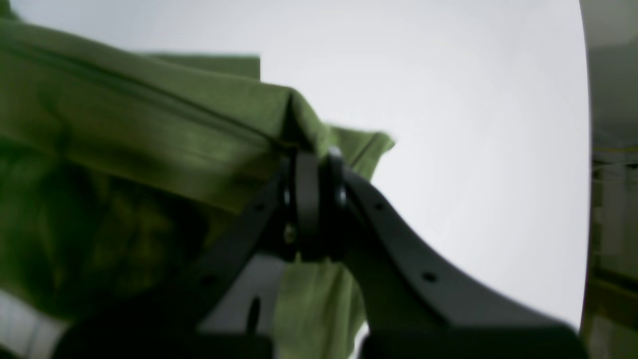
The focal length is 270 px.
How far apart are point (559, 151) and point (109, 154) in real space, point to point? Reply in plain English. The vector from point (559, 151) to point (109, 154) has a length of 36.7 centimetres.
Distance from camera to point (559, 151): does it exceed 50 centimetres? no
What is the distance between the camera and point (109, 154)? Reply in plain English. Point (109, 154) appears at a camera distance of 13.4 centimetres.
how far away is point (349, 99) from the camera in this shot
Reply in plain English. In this image, the depth of point (349, 99) is roughly 22.8 centimetres.
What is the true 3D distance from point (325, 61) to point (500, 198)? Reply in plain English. The straight-line distance between point (325, 61) and point (500, 198) is 19.6 centimetres.
